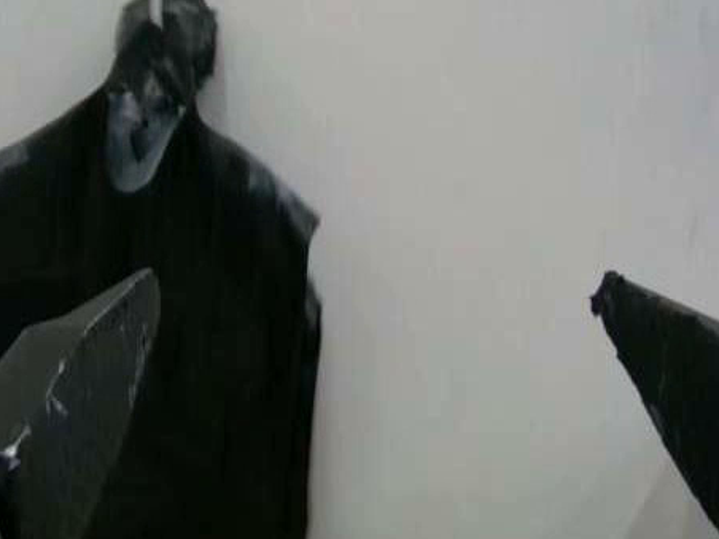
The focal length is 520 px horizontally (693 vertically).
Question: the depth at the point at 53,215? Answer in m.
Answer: 0.393 meters

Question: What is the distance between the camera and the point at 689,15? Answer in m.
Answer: 0.432 meters

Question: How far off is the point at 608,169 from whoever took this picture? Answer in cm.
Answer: 44.5 centimeters

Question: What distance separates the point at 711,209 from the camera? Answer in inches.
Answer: 17.8 inches

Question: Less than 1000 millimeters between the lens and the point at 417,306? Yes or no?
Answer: yes

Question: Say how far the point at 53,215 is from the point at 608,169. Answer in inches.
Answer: 17.9 inches

